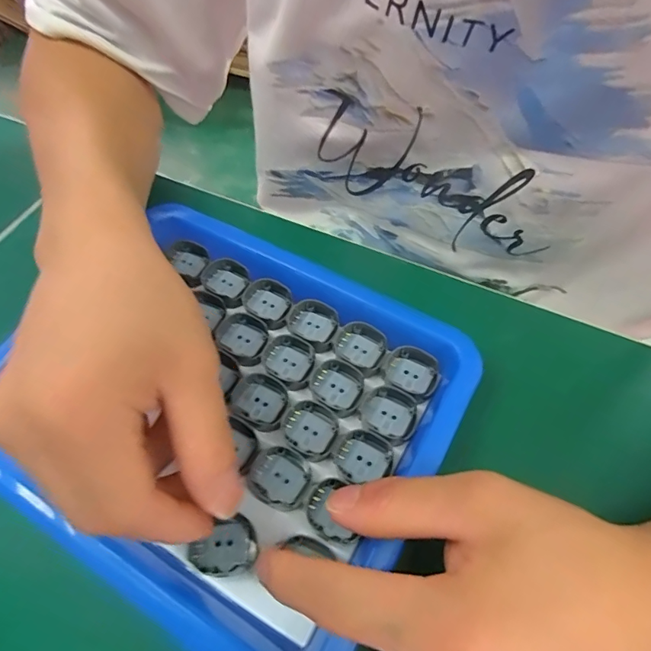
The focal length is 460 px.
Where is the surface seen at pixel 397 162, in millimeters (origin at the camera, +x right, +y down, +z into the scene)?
(41, -92, 259)

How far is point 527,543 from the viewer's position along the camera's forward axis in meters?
0.143

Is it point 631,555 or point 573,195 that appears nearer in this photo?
point 631,555

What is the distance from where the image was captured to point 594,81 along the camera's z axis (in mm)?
179

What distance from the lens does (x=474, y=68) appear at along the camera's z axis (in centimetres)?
19.9

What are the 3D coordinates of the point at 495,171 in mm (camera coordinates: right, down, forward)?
(87, -79, 232)

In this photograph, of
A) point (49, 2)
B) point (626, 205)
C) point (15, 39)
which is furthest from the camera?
point (15, 39)

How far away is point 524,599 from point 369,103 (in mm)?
217

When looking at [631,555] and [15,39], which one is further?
[15,39]

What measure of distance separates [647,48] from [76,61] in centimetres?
27.6

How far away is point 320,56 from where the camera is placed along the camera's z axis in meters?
0.223

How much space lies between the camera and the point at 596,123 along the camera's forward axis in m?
0.191

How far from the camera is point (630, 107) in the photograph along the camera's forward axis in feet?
0.591

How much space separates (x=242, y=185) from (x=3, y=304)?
3.934 feet

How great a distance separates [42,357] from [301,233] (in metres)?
0.212

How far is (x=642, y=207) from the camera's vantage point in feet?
0.690

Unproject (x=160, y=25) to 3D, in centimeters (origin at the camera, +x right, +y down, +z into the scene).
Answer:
(-9.6, -17.4, 26.4)

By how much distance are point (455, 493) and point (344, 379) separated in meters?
0.092

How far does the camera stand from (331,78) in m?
0.230

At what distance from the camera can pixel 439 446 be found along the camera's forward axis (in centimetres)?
20.4

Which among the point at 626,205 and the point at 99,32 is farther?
the point at 99,32

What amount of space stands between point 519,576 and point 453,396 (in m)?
0.089

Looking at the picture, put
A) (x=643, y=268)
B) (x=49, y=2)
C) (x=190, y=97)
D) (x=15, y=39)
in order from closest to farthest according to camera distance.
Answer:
1. (x=643, y=268)
2. (x=49, y=2)
3. (x=190, y=97)
4. (x=15, y=39)
